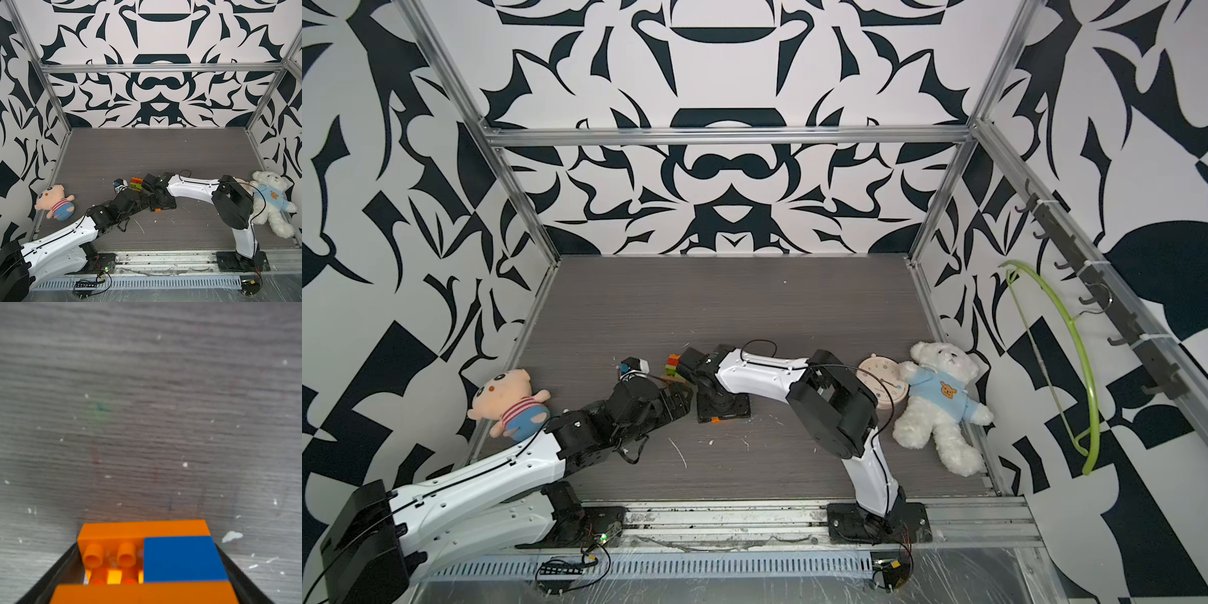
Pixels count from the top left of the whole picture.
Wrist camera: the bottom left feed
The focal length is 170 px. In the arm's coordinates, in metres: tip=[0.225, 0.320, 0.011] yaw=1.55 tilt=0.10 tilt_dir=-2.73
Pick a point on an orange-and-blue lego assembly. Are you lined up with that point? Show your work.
Orange-and-blue lego assembly: pixel (141, 529)
Going straight down, the gripper lands at: (150, 550)
Error right in the picture ≈ -0.004 m
Error up in the picture ≈ 0.019 m
Picture right, in the arm's axes = (cos(yaw), sin(yaw)) = (cos(1.55), sin(1.55)) = (0.021, 1.000)
Picture up, in the arm's axes = (-sin(yaw), cos(yaw)) = (-1.000, 0.021)
Move = error right × picture right + error up × picture up = -0.004 × (0.021, 1.000) + 0.019 × (-1.000, 0.021) = (-0.019, -0.004) m
New position = tip + move = (0.225, 0.320) + (-0.019, -0.004) = (0.206, 0.316) m
Distance to move = √((-0.019)² + (-0.004)²) = 0.019 m
Lined up (within 0.02 m)? 0.019 < 0.02, so yes
